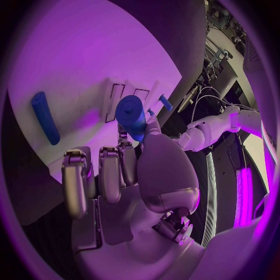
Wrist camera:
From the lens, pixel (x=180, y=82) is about 0.266 metres away.
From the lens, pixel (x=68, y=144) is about 0.093 metres away.
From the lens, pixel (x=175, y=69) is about 0.168 metres away.
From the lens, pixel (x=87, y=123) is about 0.101 metres away.
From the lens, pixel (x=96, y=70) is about 0.064 metres away.
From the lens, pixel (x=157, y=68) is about 0.124 metres away.
